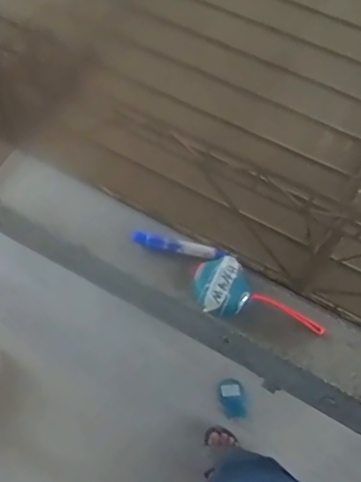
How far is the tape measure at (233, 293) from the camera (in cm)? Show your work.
Opposite edges: (218, 257), (319, 335)
Actual size across the view ~ 17.5 cm
Apparent size = sqrt((319 - 218)**2 + (335 - 257)**2) = 128 px
Focal length ~ 500 px
Depth = focal length * actual size / apparent size = 500 * 17.5 / 128 = 68.4 cm
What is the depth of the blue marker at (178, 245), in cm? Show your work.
Opposite edges: (131, 237), (224, 256)
Actual size across the view ~ 13.8 cm
Apparent size = sqrt((224 - 131)**2 + (256 - 237)**2) = 95 px
Depth = focal length * actual size / apparent size = 500 * 13.8 / 95 = 72.6 cm
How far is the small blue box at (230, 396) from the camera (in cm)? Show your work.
Opposite edges: (232, 378), (232, 418)
Actual size across the view ~ 11.4 cm
Apparent size = 418 - 378 = 40 px
Depth = focal length * actual size / apparent size = 500 * 11.4 / 40 = 142.5 cm
